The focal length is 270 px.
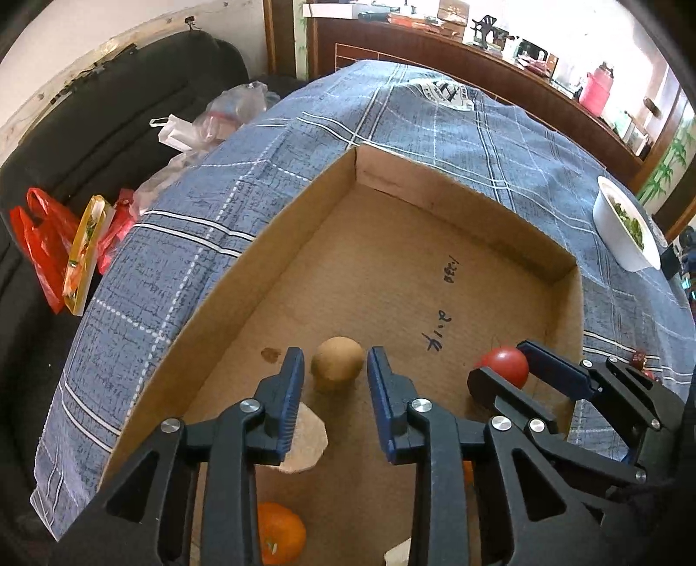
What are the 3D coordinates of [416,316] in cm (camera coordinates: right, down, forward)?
(5.0, 1.9, 15.9)

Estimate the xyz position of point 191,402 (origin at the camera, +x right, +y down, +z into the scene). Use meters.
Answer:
(-0.083, 0.067, 0.129)

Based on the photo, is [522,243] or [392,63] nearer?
[522,243]

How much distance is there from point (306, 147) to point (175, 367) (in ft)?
0.66

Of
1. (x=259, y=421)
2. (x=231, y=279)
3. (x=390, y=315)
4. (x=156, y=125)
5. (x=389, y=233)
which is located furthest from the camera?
(x=156, y=125)

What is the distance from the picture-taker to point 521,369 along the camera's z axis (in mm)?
114

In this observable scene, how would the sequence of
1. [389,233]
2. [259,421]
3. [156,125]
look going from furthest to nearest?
[156,125] → [389,233] → [259,421]

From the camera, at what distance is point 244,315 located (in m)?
0.15

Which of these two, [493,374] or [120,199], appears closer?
[493,374]

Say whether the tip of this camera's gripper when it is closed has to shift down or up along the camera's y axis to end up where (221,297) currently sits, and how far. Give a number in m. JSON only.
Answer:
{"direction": "up", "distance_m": 0.029}

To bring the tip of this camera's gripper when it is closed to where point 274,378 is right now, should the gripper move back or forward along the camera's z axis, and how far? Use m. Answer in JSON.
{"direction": "back", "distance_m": 0.035}

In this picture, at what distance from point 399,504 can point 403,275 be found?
0.463ft

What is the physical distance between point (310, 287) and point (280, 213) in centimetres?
4.9

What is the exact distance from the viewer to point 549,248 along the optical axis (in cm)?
15.6

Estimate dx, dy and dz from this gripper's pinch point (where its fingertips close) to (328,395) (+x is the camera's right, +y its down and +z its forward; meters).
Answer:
(-0.003, 0.024, 0.006)

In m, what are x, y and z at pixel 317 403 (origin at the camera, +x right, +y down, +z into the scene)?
(-0.009, 0.063, 0.134)

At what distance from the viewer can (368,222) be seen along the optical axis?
0.19 meters

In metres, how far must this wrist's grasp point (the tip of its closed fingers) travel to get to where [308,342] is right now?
0.02

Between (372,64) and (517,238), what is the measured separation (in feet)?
1.45

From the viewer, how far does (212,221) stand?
17.4cm

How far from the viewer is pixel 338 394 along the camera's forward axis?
0.14m

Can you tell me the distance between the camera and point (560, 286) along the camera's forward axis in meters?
0.16

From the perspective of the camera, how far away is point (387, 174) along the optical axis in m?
0.19

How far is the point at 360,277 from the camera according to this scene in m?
0.17

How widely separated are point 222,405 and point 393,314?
0.11m

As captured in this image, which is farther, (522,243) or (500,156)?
(500,156)

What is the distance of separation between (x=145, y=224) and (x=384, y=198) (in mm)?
196
